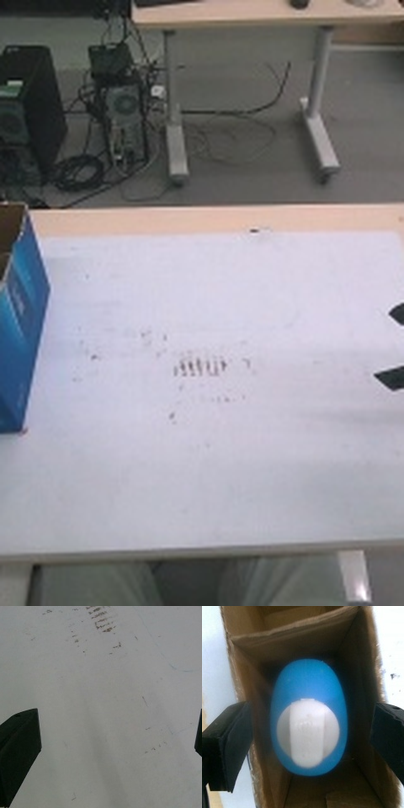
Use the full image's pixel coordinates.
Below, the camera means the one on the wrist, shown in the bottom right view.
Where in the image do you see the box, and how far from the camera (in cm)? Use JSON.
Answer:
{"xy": [254, 644], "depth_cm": 13.7}

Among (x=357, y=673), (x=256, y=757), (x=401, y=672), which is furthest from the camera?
(x=401, y=672)

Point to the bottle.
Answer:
(309,690)

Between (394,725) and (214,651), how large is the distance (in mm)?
304

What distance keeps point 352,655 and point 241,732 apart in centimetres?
11.7

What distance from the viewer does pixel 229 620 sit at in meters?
0.130

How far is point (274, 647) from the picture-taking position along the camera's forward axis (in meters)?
0.153

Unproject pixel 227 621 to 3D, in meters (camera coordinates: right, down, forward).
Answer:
(-0.054, -0.061, 0.126)

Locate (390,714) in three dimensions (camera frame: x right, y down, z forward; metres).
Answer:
(0.040, 0.004, 0.086)

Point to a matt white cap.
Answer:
(308, 732)

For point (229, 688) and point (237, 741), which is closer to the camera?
point (237, 741)

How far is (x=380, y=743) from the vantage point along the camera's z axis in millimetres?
96

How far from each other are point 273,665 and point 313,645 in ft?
0.173

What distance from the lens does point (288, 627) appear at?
0.412ft

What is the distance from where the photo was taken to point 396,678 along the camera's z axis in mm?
280

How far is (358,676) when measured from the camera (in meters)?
0.156

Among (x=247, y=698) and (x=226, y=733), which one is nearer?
(x=226, y=733)

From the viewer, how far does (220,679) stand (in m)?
0.299

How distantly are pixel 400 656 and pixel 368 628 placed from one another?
19.0 centimetres

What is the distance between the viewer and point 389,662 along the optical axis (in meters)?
0.280
